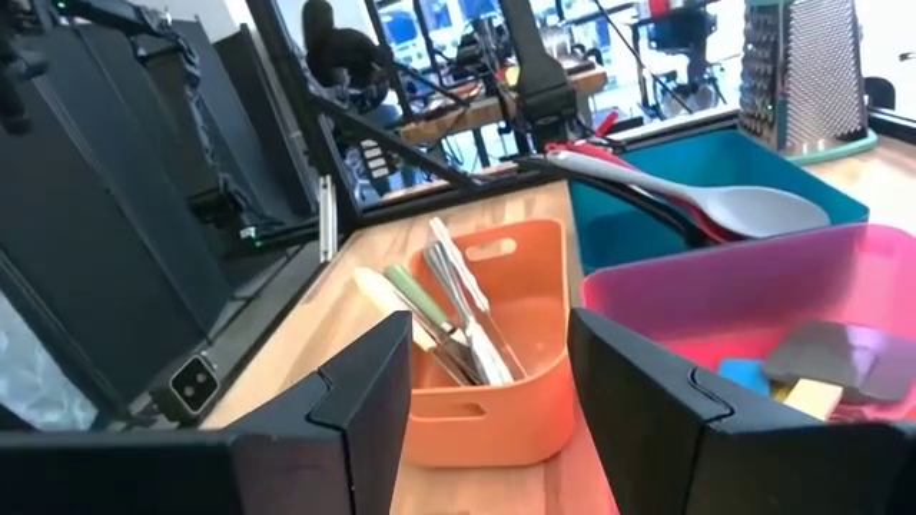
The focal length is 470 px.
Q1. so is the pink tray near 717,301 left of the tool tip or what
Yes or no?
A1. no

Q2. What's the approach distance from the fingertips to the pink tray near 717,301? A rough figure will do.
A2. 8 inches

